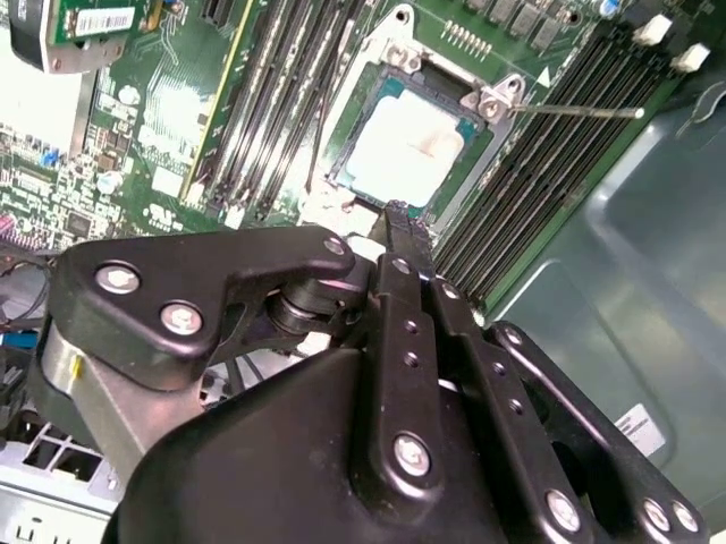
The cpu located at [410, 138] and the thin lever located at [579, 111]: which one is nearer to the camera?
The thin lever is nearer.
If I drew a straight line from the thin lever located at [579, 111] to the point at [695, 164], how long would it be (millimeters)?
Approximately 62 mm.
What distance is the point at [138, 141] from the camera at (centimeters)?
The depth is 21.0 cm.
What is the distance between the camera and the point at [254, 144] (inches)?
Roughly 8.1 in.
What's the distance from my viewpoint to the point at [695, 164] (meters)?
It's 0.173 m away.
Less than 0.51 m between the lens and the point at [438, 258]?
yes
